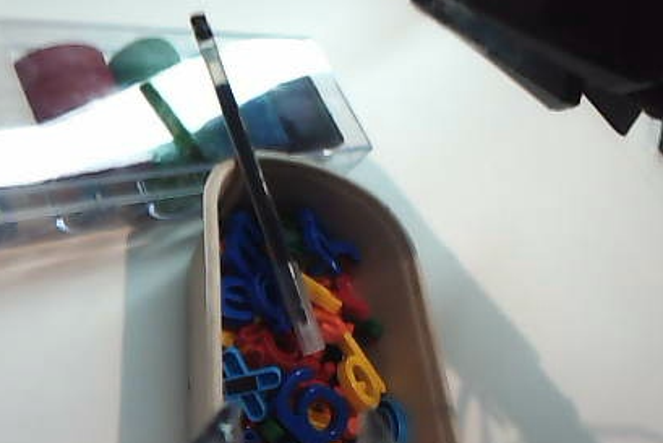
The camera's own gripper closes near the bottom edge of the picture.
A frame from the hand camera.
<question>tcp to the pen container @ (389, 279) along the approach axis, how far</question>
<answer>About 0.21 m along the axis.</answer>
